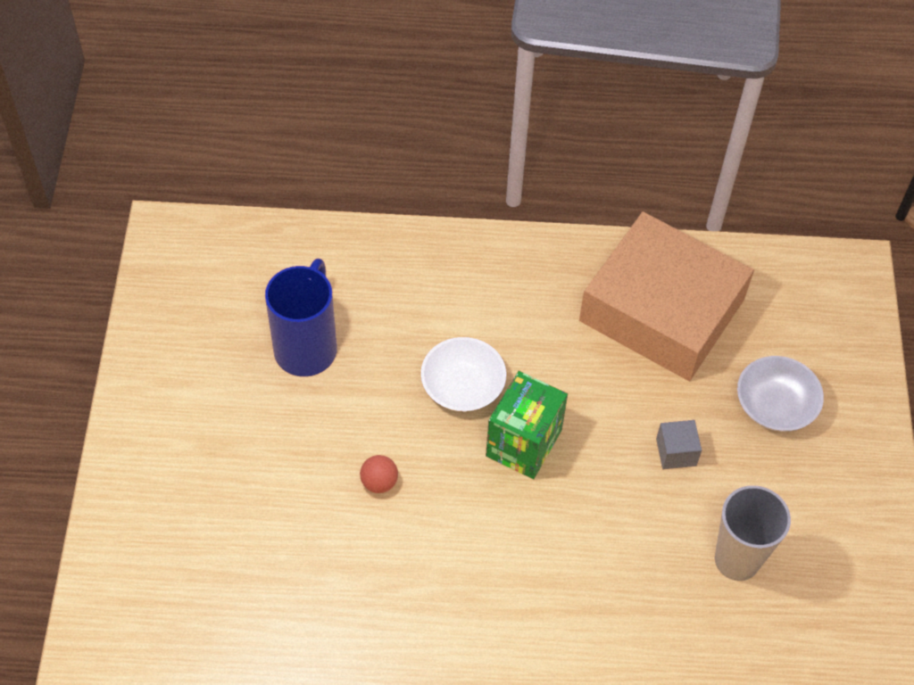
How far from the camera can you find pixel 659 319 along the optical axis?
5.424 feet

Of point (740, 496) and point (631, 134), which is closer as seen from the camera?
point (740, 496)

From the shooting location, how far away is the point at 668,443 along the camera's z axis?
1.603m

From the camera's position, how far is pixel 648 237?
1.709 m

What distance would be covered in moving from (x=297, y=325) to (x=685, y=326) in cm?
41.4

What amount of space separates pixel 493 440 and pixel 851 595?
0.395 m

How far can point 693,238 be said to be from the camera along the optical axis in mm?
1710

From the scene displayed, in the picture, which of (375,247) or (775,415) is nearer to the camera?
(775,415)

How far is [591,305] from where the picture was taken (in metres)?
1.684

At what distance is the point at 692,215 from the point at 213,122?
942 mm

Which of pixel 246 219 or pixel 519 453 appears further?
pixel 246 219

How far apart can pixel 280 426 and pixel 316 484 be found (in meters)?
0.080

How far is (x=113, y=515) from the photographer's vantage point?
1.587 m

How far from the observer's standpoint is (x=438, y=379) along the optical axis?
5.489 feet

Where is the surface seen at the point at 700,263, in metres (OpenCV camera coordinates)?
(0.267, -0.087, 1.693)

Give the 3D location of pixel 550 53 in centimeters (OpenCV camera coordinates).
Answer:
(15.3, -47.6, 253.1)

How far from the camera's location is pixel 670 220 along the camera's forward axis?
290.2 cm

